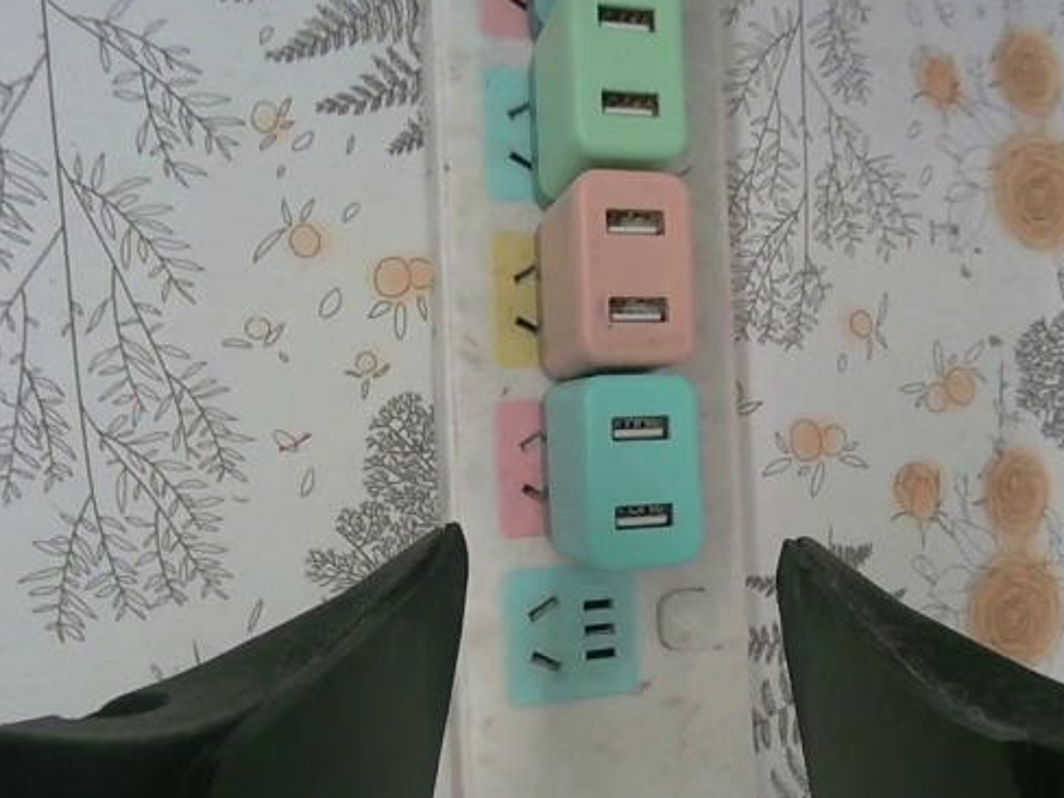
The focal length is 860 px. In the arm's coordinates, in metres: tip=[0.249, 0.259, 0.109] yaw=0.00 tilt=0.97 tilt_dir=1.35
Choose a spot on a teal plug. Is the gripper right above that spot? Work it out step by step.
Teal plug: at (609, 53)
Going straight down, the gripper lands at: (580, 545)
Error right in the picture: about 0.003 m
Error up in the picture: about 0.100 m
Picture right, in the arm's axes = (cos(yaw), sin(yaw)) = (cos(0.00), sin(0.00)) = (1.000, 0.000)
Picture up, in the arm's axes = (-sin(yaw), cos(yaw)) = (0.000, 1.000)
Move = error right * picture right + error up * picture up = 0.003 * (1.000, 0.000) + 0.100 * (0.000, 1.000) = (0.003, 0.100) m
Goal = tip + move = (0.249, 0.259) + (0.003, 0.100) = (0.252, 0.359) m
Distance to move = sqrt(0.003^2 + 0.100^2) = 0.100 m
Lined up (within 0.02 m)? 0.100 >= 0.02, so no
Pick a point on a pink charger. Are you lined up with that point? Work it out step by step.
Pink charger: at (618, 234)
Going straight down, the gripper lands at: (580, 545)
Error right in the picture: about 0.005 m
Error up in the picture: about 0.063 m
Picture right, in the arm's axes = (cos(yaw), sin(yaw)) = (cos(0.00), sin(0.00)) = (1.000, 0.000)
Picture up, in the arm's axes = (-sin(yaw), cos(yaw)) = (0.000, 1.000)
Move = error right * picture right + error up * picture up = 0.005 * (1.000, 0.000) + 0.063 * (0.000, 1.000) = (0.005, 0.063) m
Goal = tip + move = (0.249, 0.259) + (0.005, 0.063) = (0.254, 0.322) m
Distance to move = sqrt(0.005^2 + 0.063^2) = 0.063 m
Lined up (within 0.02 m)? 0.063 >= 0.02, so no
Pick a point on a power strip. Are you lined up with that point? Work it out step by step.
Power strip: at (570, 786)
Going straight down, the gripper lands at: (580, 545)
Error right in the picture: about 0.009 m
Error up in the picture: about -0.063 m
Picture right, in the arm's axes = (cos(yaw), sin(yaw)) = (cos(0.00), sin(0.00)) = (1.000, 0.000)
Picture up, in the arm's axes = (-sin(yaw), cos(yaw)) = (0.000, 1.000)
Move = error right * picture right + error up * picture up = 0.009 * (1.000, 0.000) + (-0.063) * (0.000, 1.000) = (0.009, -0.063) m
Goal = tip + move = (0.249, 0.259) + (0.009, -0.063) = (0.258, 0.196) m
Distance to move = sqrt(0.009^2 + (-0.063)^2) = 0.064 m
Lined up (within 0.02 m)? 0.064 >= 0.02, so no
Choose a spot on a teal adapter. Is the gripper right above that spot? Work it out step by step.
Teal adapter: at (622, 430)
Going straight down, the gripper lands at: (580, 545)
Error right in the picture: about 0.007 m
Error up in the picture: about 0.023 m
Picture right, in the arm's axes = (cos(yaw), sin(yaw)) = (cos(0.00), sin(0.00)) = (1.000, 0.000)
Picture up, in the arm's axes = (-sin(yaw), cos(yaw)) = (0.000, 1.000)
Move = error right * picture right + error up * picture up = 0.007 * (1.000, 0.000) + 0.023 * (0.000, 1.000) = (0.007, 0.023) m
Goal = tip + move = (0.249, 0.259) + (0.007, 0.023) = (0.256, 0.282) m
Distance to move = sqrt(0.007^2 + 0.023^2) = 0.024 m
Lined up (within 0.02 m)? 0.024 >= 0.02, so no
